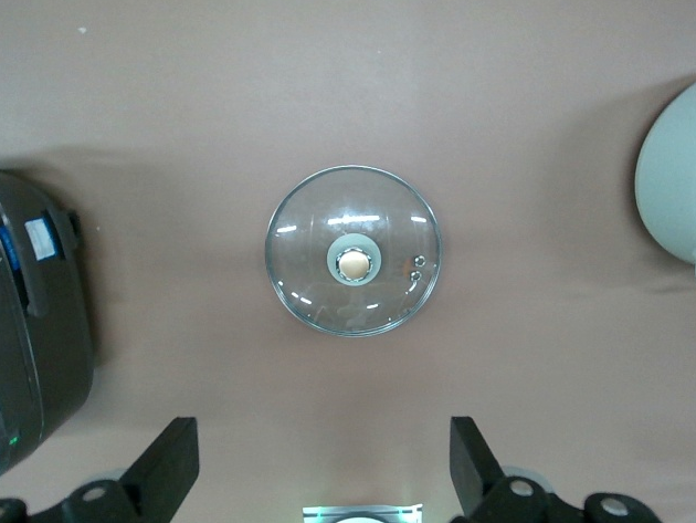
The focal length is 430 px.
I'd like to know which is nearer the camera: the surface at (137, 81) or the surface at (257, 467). The surface at (137, 81).
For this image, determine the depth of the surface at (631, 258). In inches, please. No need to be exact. Approx. 23 in.
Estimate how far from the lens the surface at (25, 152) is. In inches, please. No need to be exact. Approx. 22 in.
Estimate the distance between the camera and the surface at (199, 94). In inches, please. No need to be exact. Approx. 21 in.
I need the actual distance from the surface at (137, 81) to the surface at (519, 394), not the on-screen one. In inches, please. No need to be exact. Approx. 27 in.
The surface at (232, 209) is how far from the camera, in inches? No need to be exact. Approx. 23 in.
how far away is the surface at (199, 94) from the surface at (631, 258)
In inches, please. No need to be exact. Approx. 24 in.
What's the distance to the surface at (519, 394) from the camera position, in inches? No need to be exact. Approx. 26 in.
